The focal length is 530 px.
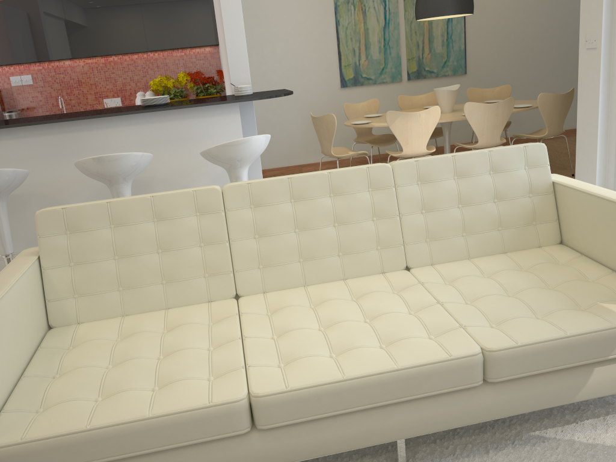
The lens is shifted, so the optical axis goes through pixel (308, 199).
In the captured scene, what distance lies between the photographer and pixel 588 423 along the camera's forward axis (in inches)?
78.5

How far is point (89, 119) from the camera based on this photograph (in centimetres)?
350

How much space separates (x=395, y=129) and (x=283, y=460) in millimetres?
3642

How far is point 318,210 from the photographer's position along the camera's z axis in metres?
2.40

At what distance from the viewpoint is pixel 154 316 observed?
87.9 inches

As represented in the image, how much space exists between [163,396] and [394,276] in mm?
1130

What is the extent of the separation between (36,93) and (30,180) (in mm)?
3249

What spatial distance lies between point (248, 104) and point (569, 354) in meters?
3.10

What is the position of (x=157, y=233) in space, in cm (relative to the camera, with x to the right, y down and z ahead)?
(-65, 15, 230)

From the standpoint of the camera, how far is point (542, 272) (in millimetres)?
2286

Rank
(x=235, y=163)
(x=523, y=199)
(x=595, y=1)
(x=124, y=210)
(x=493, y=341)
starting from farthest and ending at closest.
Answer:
(x=595, y=1), (x=235, y=163), (x=523, y=199), (x=124, y=210), (x=493, y=341)

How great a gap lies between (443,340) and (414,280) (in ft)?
1.63

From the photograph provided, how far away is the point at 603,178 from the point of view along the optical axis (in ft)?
14.0

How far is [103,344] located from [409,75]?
5.80 metres

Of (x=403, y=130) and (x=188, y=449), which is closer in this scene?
(x=188, y=449)

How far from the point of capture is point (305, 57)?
22.0 feet

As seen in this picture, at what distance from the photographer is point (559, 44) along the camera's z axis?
7.27 meters

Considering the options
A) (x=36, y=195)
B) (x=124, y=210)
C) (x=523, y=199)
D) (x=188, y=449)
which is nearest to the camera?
(x=188, y=449)

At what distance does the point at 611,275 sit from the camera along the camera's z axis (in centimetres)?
220

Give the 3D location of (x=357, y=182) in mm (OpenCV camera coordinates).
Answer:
(224, -77, 2429)

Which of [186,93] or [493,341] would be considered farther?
[186,93]

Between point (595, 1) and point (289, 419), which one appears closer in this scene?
point (289, 419)

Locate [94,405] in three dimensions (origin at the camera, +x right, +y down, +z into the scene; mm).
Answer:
(-675, 653, 1686)
